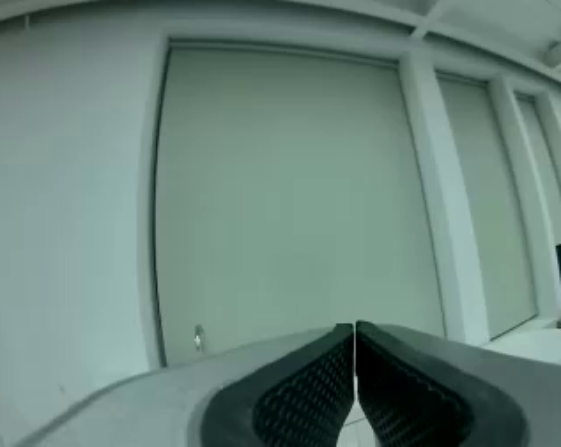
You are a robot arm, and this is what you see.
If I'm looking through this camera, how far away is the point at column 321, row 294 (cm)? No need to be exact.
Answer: About 137 cm
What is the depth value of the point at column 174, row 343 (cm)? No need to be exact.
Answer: About 125 cm
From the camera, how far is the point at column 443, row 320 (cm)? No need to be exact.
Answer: About 144 cm
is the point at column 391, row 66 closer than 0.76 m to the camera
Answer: No
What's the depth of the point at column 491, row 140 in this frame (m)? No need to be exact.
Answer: About 1.69 m
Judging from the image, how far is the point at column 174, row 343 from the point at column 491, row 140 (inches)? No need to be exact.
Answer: About 102 in
